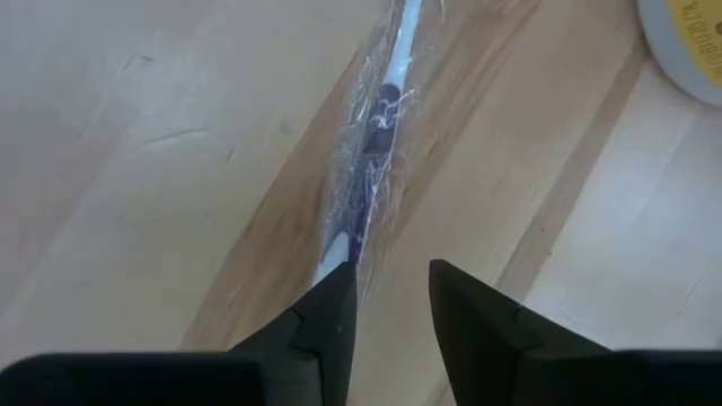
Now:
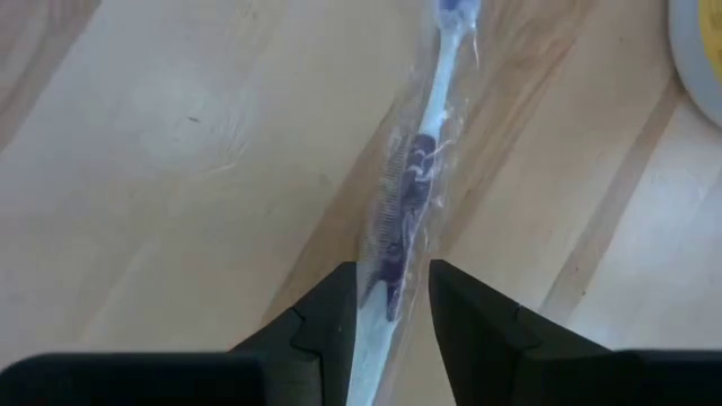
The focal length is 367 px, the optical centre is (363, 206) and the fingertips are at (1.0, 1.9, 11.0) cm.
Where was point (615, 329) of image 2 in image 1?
[574, 304]
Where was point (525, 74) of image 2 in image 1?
[494, 25]
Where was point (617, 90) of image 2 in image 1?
[585, 50]
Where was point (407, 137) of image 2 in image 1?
[371, 86]
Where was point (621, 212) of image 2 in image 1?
[586, 175]
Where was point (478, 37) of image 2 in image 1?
out of view
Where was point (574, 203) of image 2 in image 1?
[541, 163]
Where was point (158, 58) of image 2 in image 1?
out of view
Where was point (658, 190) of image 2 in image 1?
[623, 155]
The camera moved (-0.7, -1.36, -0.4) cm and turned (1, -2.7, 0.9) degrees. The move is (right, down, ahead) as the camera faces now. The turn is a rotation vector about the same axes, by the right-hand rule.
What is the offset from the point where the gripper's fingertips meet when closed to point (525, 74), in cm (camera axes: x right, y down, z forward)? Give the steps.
Match in image 1: (494, 25)
Lens distortion: small
Corrected for the turn = (494, 25) rotated by (-1, 2.7, -0.9) degrees = (510, 28)
Disparity in y = 28 − 74 = -46 px
Pixels from centre = 28 − 206 = -178 px
Depth = (focal length × move down − pixels from centre × move ahead) / disparity = (367 × (-1.36) − (-178) × (-0.4)) / (-46) = (-499.12 − 71.2) / (-46) = -570.32 / (-46) = 12.4 cm
Right of the camera = (x − centre x) × depth / focal length = (525 − 363) × 12.4 / 367 = 5.5 cm
Down from the camera = (y − centre y) × depth / focal length = (74 − 206) × 12.4 / 367 = -4.5 cm
Offset = (right, down, depth) − fingertips = (5.5, -4.5, 12.4) − (1.0, 1.9, 11.0) = (4.5, -6.4, 1.4) cm
Is that point where the fingertips would close? no
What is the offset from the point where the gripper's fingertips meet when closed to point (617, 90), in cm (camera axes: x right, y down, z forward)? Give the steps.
Match in image 1: (585, 50)
Lens distortion: small
Corrected for the turn = (585, 50) rotated by (-1, 2.7, -0.9) degrees = (605, 49)
Disparity in y = 49 − 90 = -41 px
Pixels from centre = 49 − 206 = -157 px
Depth = (focal length × move down − pixels from centre × move ahead) / disparity = (367 × (-1.36) − (-157) × (-0.4)) / (-41) = (-499.12 − 62.8) / (-41) = -561.92 / (-41) = 13.7 cm
Right of the camera = (x − centre x) × depth / focal length = (617 − 363) × 13.7 / 367 = 9.5 cm
Down from the camera = (y − centre y) × depth / focal length = (90 − 206) × 13.7 / 367 = -4.3 cm
Offset = (right, down, depth) − fingertips = (9.5, -4.3, 13.7) − (1.0, 1.9, 11.0) = (8.5, -6.2, 2.7) cm
Is that point where the fingertips would close? no
